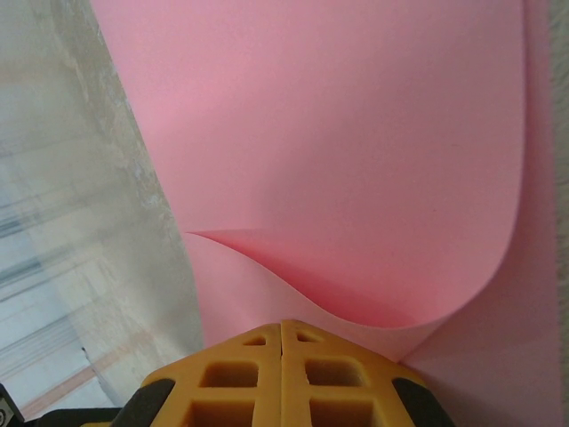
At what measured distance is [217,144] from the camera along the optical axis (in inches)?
3.31

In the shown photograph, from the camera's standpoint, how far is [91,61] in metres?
0.114

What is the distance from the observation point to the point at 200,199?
0.099 meters

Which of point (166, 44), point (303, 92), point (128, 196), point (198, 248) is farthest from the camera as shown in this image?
point (128, 196)

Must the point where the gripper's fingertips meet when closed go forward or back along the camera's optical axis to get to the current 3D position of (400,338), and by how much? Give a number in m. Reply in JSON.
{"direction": "back", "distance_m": 0.027}

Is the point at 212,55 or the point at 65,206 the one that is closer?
the point at 212,55

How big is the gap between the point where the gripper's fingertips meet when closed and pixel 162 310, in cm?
9.6

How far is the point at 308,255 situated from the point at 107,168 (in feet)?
0.351

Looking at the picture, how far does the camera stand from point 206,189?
95 mm

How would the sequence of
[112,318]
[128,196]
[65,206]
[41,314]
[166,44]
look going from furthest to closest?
1. [41,314]
2. [112,318]
3. [65,206]
4. [128,196]
5. [166,44]

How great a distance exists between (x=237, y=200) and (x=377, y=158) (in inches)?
1.59

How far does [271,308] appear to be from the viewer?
0.094 metres

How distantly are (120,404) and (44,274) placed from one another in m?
0.244

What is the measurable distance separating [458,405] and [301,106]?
0.060m

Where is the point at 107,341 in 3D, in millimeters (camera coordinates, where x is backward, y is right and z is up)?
(-359, -181, -134)

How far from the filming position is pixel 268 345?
77mm

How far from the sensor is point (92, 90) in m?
0.123

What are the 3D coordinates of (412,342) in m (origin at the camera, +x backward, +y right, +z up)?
(-0.065, 0.024, -0.024)

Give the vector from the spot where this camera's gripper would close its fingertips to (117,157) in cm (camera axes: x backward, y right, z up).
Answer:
(-3.7, -6.3, 5.4)

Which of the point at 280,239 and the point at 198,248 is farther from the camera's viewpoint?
the point at 198,248

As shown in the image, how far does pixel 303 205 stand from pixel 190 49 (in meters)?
0.043

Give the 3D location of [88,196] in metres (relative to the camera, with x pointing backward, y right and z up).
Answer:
(-0.183, -0.102, 0.008)

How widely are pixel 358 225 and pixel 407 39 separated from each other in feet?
0.102

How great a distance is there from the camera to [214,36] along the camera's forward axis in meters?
0.070

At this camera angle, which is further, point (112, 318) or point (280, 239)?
point (112, 318)

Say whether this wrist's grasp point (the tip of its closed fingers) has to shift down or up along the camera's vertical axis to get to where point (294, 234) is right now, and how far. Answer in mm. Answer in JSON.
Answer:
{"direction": "up", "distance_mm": 29}

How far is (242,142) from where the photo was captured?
0.077 metres
